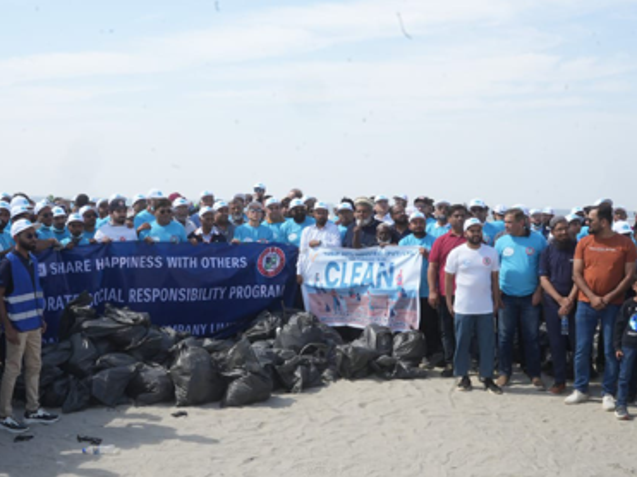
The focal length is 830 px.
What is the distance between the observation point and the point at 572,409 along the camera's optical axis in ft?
29.6

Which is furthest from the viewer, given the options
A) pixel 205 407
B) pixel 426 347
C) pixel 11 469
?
pixel 426 347

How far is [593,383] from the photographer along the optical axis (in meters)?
10.3

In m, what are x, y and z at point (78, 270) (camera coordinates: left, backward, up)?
(3.04, -10.29, -0.40)

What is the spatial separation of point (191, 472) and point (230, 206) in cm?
761

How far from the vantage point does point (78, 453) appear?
741cm

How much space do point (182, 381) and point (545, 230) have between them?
731cm

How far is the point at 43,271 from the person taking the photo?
9957 millimetres

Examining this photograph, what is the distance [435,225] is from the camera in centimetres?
1250

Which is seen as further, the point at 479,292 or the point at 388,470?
the point at 479,292

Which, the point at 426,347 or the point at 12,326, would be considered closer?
the point at 12,326

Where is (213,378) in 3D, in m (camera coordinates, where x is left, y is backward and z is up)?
(1.17, -9.12, -1.56)

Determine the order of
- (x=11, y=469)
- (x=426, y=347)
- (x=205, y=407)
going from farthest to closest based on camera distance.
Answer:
1. (x=426, y=347)
2. (x=205, y=407)
3. (x=11, y=469)

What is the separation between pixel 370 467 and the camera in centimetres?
716

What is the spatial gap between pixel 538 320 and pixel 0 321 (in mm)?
6024

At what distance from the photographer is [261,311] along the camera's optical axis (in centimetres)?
1164

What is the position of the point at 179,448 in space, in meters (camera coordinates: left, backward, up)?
(1.29, -7.57, -1.95)

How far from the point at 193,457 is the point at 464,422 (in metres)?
2.80

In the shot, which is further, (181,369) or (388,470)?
(181,369)

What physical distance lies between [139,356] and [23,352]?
168 centimetres

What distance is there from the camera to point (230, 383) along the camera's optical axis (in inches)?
361

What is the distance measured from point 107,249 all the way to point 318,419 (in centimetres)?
382

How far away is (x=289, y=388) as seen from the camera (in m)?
9.57
